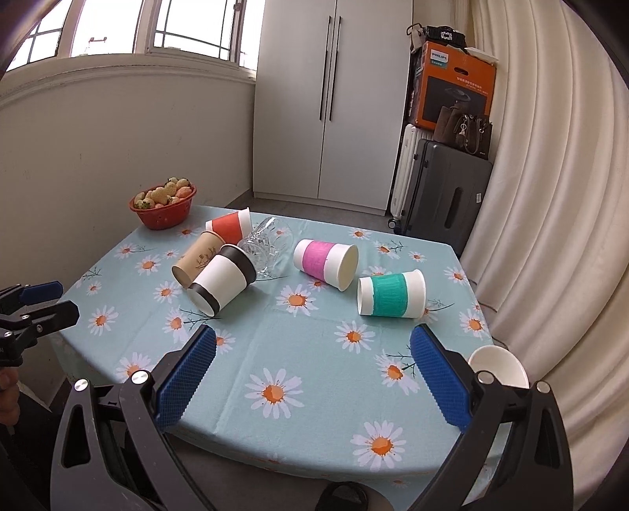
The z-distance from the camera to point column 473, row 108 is 89.4cm.
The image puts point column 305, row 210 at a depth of 167.6cm.
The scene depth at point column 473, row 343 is 30.2cm.
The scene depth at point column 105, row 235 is 60.8cm.
